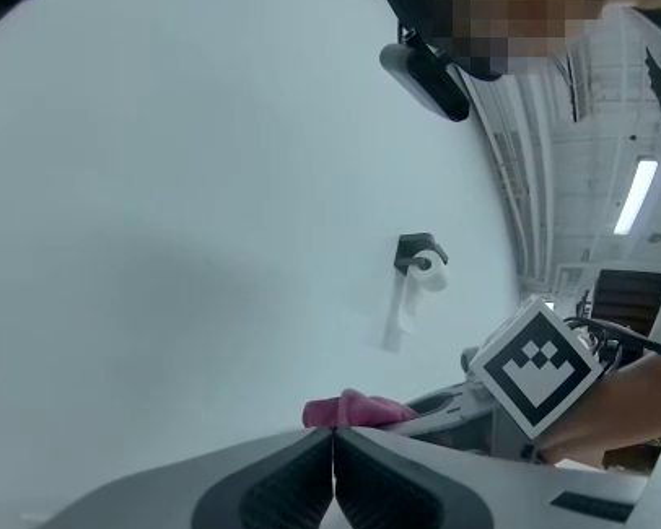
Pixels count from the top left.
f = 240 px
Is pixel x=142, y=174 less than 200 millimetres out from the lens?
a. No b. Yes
a
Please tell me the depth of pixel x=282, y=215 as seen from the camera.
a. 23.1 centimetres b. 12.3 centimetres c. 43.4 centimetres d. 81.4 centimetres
c
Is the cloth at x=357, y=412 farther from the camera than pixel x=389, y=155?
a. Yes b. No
b
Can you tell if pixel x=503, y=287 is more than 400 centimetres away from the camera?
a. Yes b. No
b
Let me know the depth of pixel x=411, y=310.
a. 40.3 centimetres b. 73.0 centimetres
b
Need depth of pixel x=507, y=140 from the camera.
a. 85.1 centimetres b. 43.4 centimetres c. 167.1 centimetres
c
